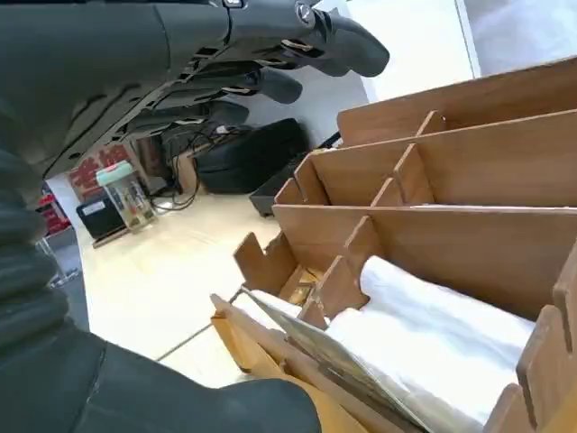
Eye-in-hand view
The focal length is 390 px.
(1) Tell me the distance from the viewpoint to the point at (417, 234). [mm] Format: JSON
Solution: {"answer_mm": 184}
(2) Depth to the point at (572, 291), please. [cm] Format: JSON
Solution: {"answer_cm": 11.1}
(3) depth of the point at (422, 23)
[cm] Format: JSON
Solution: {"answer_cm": 48.4}
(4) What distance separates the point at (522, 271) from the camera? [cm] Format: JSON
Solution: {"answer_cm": 14.9}
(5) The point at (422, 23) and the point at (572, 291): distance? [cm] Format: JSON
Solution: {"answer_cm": 46.6}
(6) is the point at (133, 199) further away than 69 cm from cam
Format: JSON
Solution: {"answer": true}
